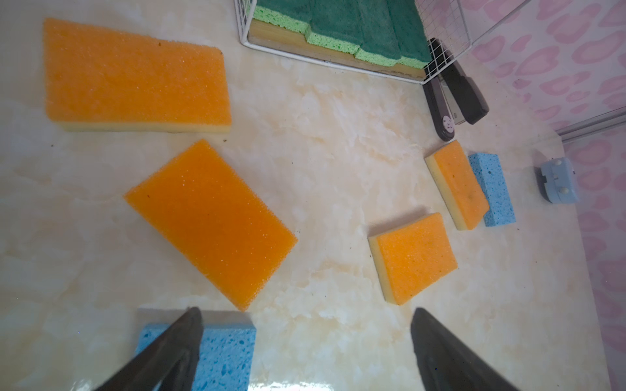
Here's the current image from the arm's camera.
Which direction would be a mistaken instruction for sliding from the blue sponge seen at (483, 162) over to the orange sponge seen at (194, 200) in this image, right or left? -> right
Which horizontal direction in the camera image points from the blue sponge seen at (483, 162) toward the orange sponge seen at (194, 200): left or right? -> left
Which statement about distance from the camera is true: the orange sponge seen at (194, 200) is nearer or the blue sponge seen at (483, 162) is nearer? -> the orange sponge is nearer
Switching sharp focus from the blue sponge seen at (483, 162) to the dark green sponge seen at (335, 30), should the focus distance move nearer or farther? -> nearer
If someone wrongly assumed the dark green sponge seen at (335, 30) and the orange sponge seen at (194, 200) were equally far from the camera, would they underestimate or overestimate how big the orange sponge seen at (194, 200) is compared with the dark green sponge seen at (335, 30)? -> overestimate
